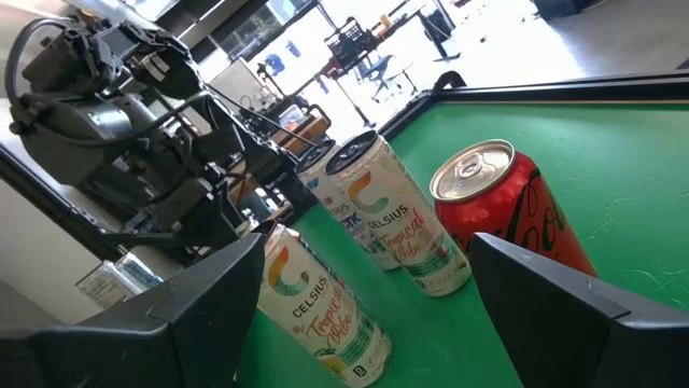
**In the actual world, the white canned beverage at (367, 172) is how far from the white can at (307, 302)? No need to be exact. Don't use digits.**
Four inches.

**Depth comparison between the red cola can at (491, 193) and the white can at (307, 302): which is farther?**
The white can.

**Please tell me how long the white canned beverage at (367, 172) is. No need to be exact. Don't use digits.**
Seven inches.

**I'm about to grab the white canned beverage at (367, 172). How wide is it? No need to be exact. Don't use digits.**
Two inches.

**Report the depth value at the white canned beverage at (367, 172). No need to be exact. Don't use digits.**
Eleven inches.

